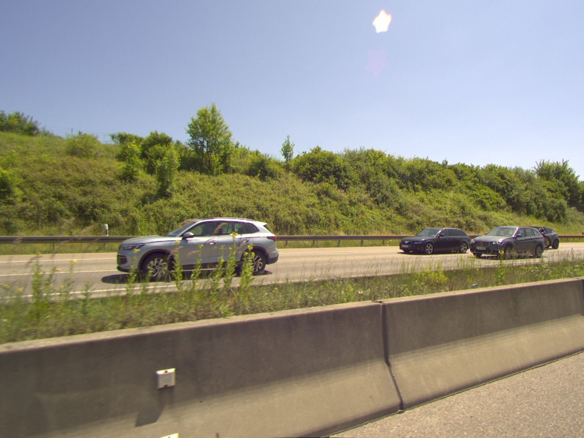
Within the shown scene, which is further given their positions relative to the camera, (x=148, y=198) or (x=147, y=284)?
(x=148, y=198)

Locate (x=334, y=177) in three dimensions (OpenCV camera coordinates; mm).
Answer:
(4214, -3855, 34877)

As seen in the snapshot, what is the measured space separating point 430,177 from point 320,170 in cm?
1540

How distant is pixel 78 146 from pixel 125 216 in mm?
9207

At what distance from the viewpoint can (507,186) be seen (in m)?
48.1

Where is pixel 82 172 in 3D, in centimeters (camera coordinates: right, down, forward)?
(-1343, -289, 2408)

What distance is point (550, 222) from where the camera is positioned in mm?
45250

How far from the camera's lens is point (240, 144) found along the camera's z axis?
4096 cm

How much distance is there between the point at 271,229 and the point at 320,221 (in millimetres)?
16999

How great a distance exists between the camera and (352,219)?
2951 cm

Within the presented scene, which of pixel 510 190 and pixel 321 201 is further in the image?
pixel 510 190

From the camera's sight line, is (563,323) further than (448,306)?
Yes

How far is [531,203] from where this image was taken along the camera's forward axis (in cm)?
4642

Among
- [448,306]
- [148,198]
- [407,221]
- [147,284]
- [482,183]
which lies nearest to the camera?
[448,306]

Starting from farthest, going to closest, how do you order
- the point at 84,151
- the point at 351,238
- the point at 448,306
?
the point at 84,151
the point at 351,238
the point at 448,306

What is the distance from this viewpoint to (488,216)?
38.2 metres

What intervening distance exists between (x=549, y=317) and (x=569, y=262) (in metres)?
2.67

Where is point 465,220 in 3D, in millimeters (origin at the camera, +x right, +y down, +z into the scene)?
(18053, 161, 36347)

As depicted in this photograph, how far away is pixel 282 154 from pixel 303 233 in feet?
51.2

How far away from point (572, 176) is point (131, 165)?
62.3 metres

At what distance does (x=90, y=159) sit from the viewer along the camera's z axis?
1085 inches

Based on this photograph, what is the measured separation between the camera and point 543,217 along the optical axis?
150ft

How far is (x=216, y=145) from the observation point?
3222 cm
